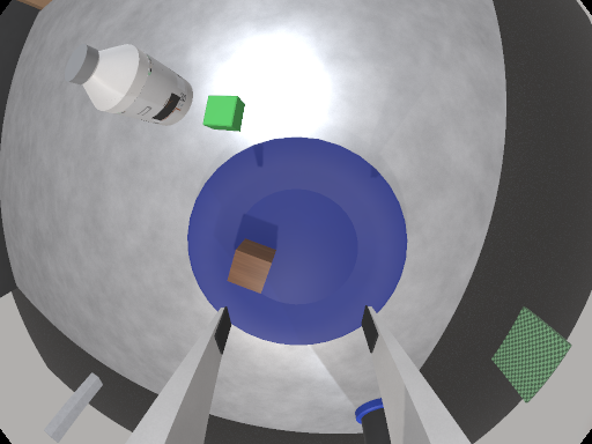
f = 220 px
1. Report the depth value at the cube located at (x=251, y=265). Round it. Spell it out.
twenty-one centimetres
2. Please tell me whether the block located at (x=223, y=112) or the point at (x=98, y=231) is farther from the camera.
the point at (x=98, y=231)
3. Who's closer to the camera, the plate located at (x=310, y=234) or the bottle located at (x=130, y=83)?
the bottle
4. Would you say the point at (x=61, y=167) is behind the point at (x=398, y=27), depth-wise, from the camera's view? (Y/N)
Y
